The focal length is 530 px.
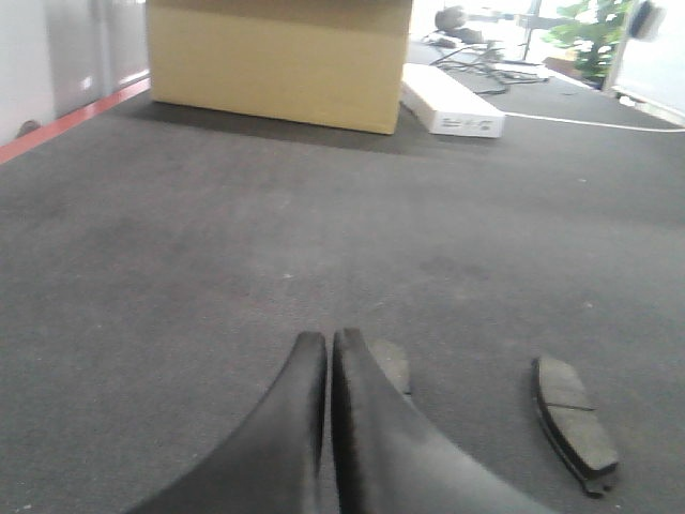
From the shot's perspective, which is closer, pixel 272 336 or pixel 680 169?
pixel 272 336

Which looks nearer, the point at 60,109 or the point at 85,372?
the point at 85,372

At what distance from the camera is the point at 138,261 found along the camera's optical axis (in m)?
0.475

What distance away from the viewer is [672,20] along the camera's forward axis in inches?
58.38

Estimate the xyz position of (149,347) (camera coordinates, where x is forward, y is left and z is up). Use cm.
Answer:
(37.2, 12.6, -7.9)

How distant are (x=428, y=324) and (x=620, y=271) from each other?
26.4 cm

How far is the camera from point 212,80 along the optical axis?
3.112ft

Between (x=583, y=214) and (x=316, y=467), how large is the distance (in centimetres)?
71.8

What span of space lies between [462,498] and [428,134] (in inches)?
38.82

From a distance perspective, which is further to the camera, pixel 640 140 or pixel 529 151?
pixel 640 140

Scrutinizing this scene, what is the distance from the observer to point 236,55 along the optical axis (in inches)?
36.41

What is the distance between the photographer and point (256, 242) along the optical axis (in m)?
0.532

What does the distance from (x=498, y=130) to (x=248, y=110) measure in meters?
0.480

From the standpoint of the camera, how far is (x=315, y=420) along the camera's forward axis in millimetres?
91

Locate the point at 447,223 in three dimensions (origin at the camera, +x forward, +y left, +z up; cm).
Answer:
(63.2, -14.1, 1.4)

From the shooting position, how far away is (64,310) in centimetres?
40.1

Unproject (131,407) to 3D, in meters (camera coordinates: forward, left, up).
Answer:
(0.322, 0.120, -0.105)

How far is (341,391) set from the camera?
0.326 ft

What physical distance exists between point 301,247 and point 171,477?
0.281 metres

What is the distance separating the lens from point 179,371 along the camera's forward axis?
0.354 meters

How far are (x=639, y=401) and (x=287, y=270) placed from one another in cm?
29.4

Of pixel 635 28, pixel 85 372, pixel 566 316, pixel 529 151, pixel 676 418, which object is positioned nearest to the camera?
pixel 85 372

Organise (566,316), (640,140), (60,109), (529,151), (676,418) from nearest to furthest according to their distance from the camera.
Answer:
(676,418), (566,316), (60,109), (529,151), (640,140)
